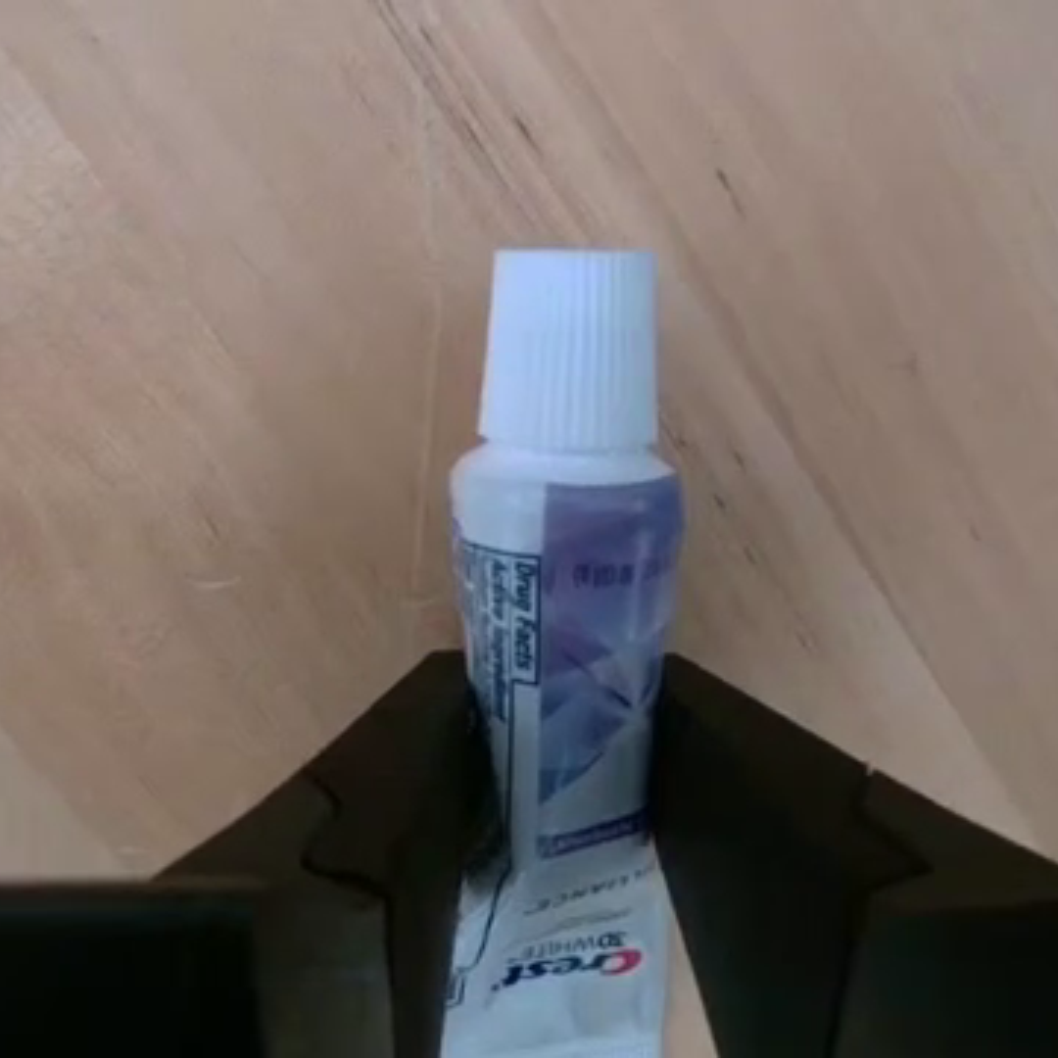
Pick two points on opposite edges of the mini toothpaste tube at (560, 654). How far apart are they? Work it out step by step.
Actual size: about 1.9 cm
Edge pixels: (468, 653), (662, 656)
Size in pixels = sqrt((662 - 468)^2 + (656 - 653)^2) = 194 px
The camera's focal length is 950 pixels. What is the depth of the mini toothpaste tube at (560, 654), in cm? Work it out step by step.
Depth = focal length * actual size / size in pixels = 950 * 1.9 / 194 = 9.3 cm
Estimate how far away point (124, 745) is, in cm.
10.9
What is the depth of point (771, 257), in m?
0.107
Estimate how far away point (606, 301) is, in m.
0.083
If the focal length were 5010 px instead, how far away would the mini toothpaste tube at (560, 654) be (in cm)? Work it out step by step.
Depth = focal length * actual size / size in pixels = 5010 * 1.9 / 194 = 49.1 cm
